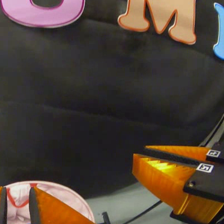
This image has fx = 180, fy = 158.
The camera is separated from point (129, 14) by 483 mm.
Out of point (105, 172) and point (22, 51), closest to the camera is point (22, 51).
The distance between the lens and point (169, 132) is 745 mm.
